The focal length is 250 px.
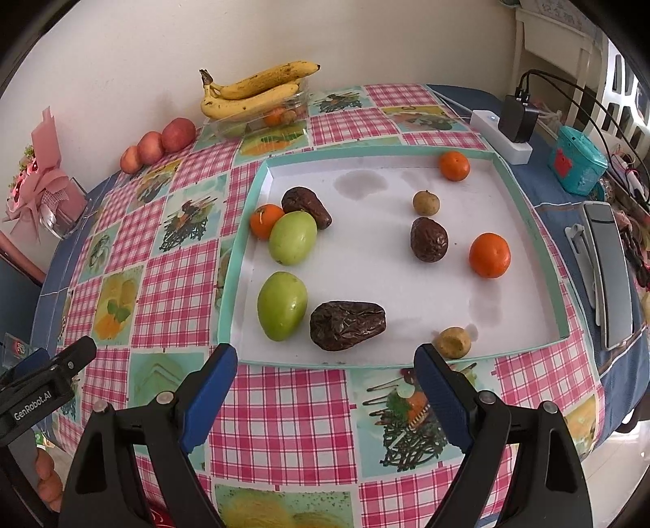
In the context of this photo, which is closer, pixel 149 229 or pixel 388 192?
pixel 388 192

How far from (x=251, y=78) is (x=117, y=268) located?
14.82 inches

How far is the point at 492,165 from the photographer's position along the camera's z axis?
0.23 metres

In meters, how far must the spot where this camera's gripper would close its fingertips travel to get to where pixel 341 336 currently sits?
0.04

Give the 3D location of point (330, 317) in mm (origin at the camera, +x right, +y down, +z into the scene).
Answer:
(5, 26, 165)

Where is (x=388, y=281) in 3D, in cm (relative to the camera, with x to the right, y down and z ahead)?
(5.4, 0.2, 20.5)

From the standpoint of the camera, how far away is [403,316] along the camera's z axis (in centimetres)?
18.9

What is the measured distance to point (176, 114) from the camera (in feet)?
1.34

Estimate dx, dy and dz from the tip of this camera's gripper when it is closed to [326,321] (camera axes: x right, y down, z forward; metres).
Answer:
(0.000, -0.008, 0.037)

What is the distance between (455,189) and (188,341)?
324mm

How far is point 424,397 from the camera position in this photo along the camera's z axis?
16.0 cm

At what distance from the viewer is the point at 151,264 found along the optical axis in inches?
10.67

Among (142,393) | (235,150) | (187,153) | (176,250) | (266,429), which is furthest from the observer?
(187,153)

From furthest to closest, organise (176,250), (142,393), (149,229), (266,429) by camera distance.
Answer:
(149,229), (176,250), (142,393), (266,429)

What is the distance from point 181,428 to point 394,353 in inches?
6.11

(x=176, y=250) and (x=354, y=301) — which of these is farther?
(x=176, y=250)

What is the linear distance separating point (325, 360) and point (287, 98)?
0.37 metres

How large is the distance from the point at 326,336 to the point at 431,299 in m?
0.09

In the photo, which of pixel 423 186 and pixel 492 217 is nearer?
pixel 492 217

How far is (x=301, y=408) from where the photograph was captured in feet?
0.56

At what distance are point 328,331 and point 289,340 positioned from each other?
46 mm

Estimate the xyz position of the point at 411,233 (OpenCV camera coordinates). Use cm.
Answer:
(7.5, -3.9, 20.1)

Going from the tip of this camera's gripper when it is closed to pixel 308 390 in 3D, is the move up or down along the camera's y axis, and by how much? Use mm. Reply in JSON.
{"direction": "down", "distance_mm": 48}

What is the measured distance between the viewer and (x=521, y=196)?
0.622 ft

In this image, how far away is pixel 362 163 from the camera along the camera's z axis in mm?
268

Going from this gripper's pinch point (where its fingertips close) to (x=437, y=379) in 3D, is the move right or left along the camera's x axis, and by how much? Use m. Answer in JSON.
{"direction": "right", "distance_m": 0.042}

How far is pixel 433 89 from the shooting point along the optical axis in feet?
1.23
